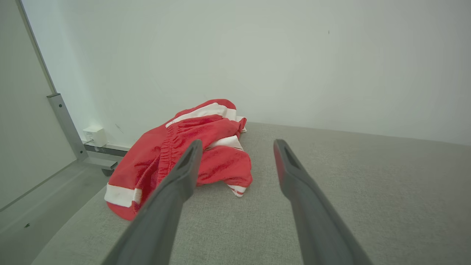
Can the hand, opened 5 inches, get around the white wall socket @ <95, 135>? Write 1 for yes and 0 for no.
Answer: 1
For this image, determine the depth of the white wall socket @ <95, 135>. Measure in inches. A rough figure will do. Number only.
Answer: 33
